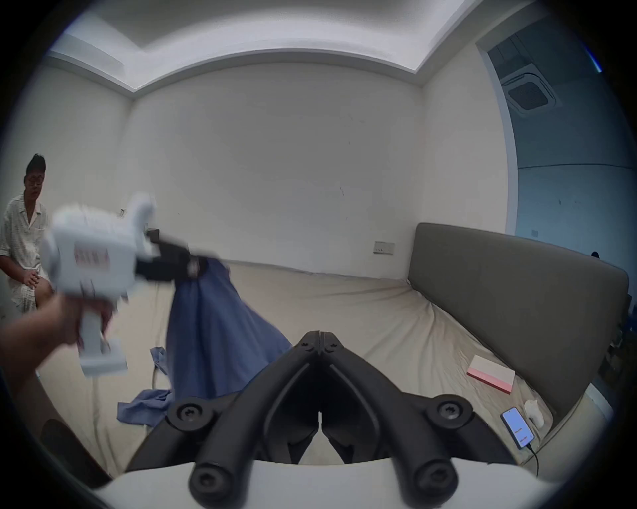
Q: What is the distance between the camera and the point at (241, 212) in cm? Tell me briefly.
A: About 136 centimeters.
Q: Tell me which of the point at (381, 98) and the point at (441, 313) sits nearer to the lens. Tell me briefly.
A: It looks like the point at (441, 313) is nearer.
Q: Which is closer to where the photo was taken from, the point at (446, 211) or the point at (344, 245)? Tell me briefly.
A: Looks like the point at (446, 211).
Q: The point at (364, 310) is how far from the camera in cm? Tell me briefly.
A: The depth is 92 centimeters.
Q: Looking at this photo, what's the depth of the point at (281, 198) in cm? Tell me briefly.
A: I'd say 135 centimeters.
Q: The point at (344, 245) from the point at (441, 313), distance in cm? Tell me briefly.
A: That's roughly 85 centimeters.
